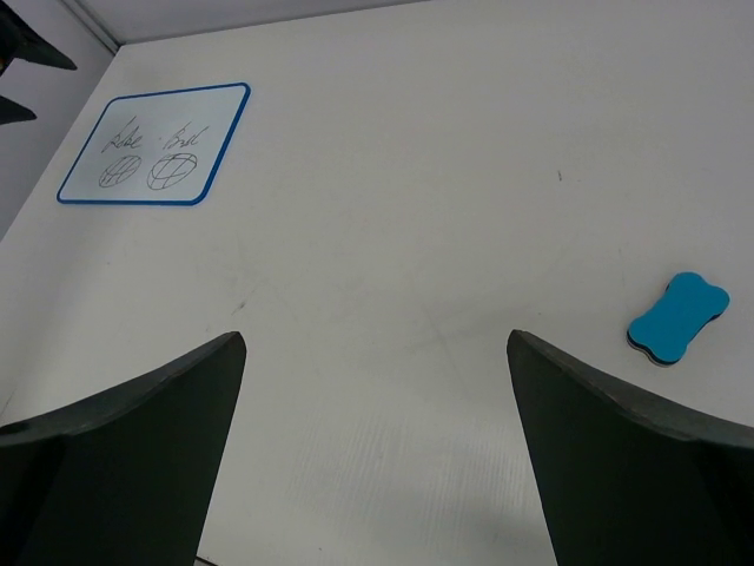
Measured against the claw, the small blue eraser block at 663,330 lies right.
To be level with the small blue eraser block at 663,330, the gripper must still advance 125 mm.
